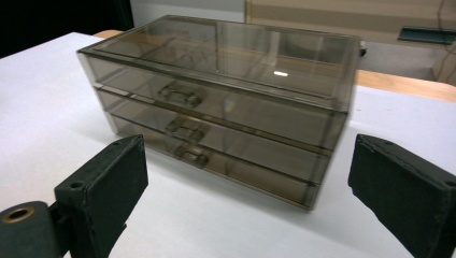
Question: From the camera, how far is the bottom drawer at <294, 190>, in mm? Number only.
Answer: 192

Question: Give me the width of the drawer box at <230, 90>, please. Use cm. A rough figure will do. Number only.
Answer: 16

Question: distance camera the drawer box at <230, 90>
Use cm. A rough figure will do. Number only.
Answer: 16

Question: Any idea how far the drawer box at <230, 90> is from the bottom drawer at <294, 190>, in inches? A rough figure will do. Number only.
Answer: 4

